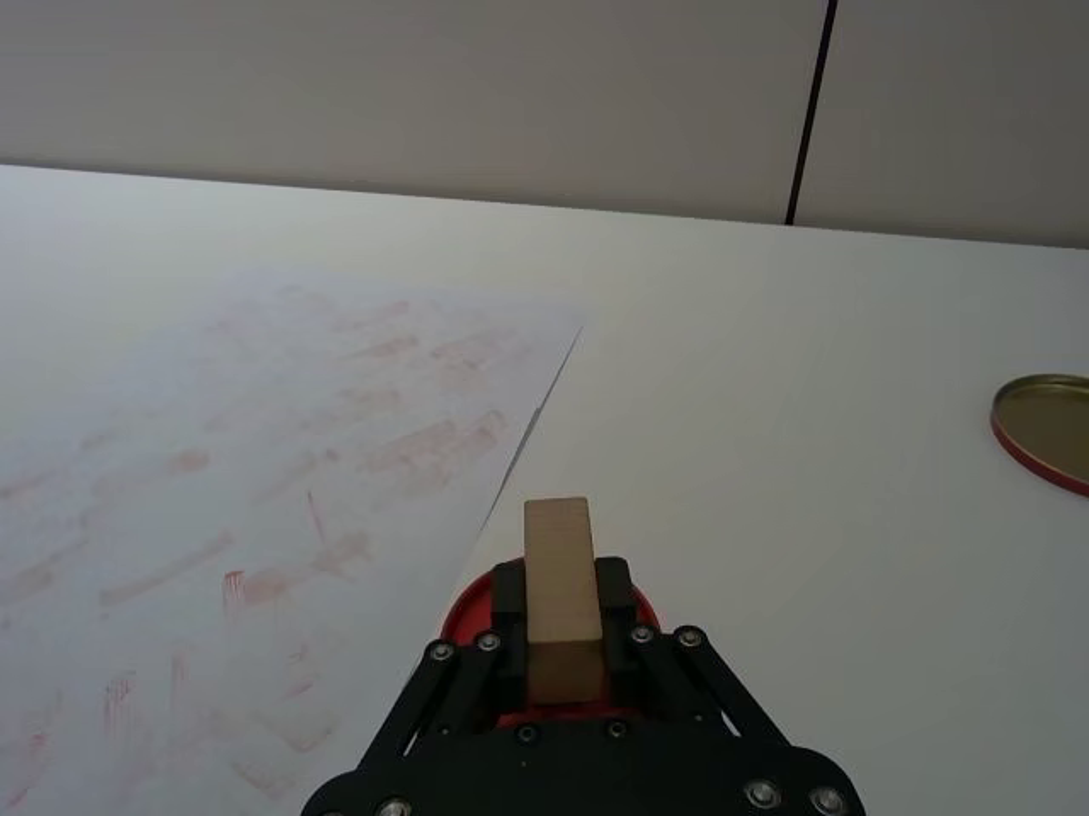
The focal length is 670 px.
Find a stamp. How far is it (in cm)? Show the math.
Pixel: (558, 577)
Endpoints: (560, 499), (567, 703)
Span in the image = √((567 - 560)² + (703 - 499)²) = 204 px
Physical span ≈ 5.1 cm
Depth = focal length · physical span / span in the image = 670 · 5.1 / 204 = 16.7 cm
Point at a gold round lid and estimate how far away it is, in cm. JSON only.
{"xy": [1047, 429], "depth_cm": 25.2}
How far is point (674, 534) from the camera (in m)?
0.231
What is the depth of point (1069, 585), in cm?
20.9
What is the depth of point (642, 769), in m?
0.102
